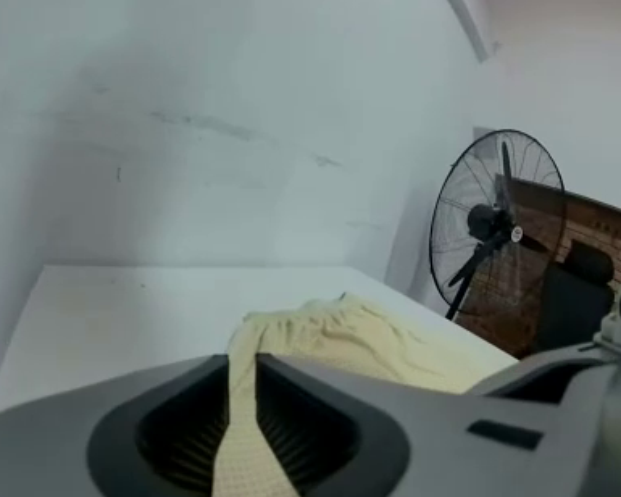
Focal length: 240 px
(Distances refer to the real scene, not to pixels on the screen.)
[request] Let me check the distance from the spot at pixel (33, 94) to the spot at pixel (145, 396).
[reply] around 455 millimeters
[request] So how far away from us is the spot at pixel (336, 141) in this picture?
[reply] around 608 millimeters
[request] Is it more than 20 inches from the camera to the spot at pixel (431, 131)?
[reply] yes
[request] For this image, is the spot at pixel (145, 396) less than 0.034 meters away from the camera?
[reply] no
